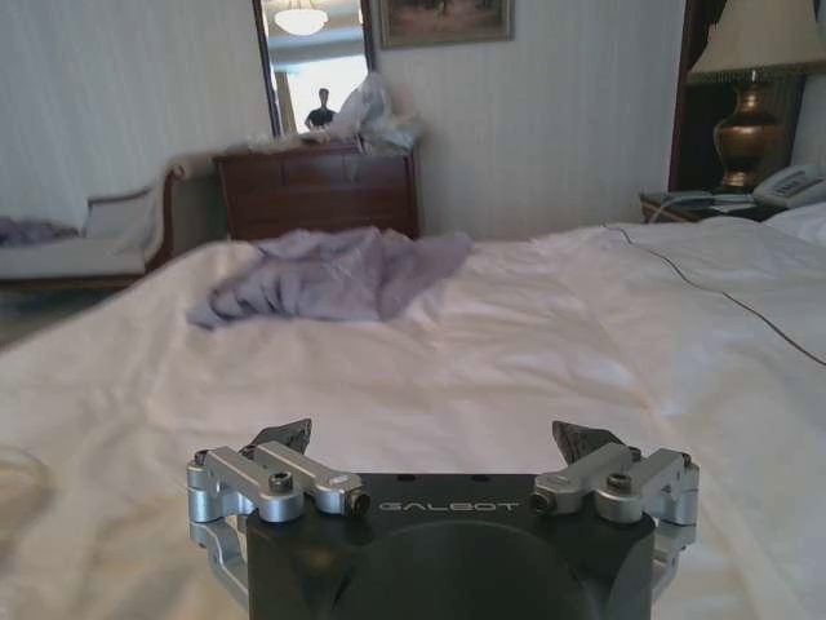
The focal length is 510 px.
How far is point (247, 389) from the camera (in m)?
0.687
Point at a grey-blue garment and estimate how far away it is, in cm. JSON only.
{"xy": [363, 274], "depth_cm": 101.6}
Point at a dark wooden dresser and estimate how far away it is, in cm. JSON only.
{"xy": [331, 187], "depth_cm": 291.2}
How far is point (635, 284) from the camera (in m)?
0.837
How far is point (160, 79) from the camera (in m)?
3.254
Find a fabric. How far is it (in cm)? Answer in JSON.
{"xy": [574, 328], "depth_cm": 78.1}
